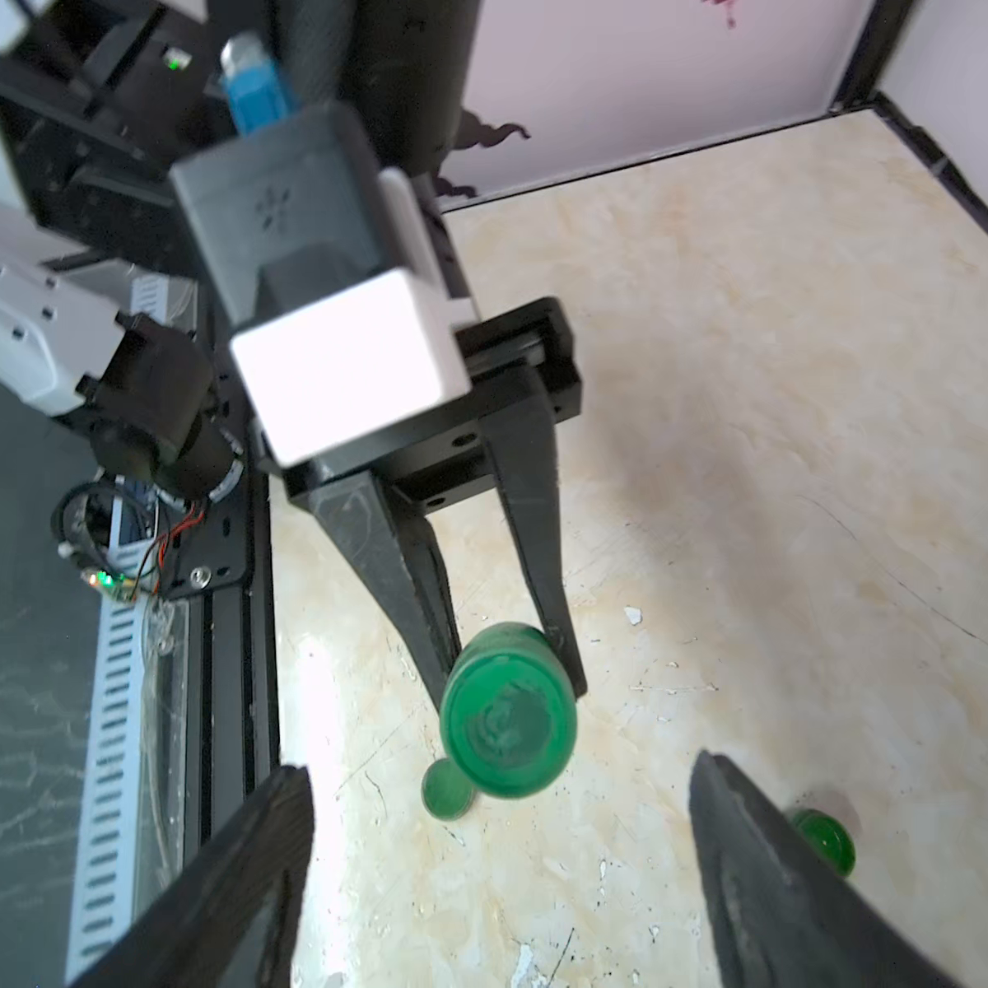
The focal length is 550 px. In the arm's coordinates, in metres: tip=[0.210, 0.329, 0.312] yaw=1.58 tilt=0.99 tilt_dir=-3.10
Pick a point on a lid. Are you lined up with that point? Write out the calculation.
Lid: at (508, 728)
Where the gripper would land if it went straight down: (508, 799)
Offset right in the image ≈ 0.000 m
Offset up in the image ≈ 0.014 m
Image right, in the arm's axes = (cos(yaw), sin(yaw)) = (cos(1.58), sin(1.58)) = (-0.009, 1.000)
Image up, in the arm's axes = (-sin(yaw), cos(yaw)) = (-1.000, -0.009)
Move = offset right × image right + offset up × image up = 0.000 × (-0.009, 1.000) + 0.014 × (-1.000, -0.009) = (-0.014, 0.000) m
Goal = tip + move = (0.210, 0.329) + (-0.014, 0.000) = (0.196, 0.329) m
Length of the move = √((-0.014)² + 0.000²) = 0.014 m
Lined up (within 0.02 m)? 0.014 < 0.02, so yes
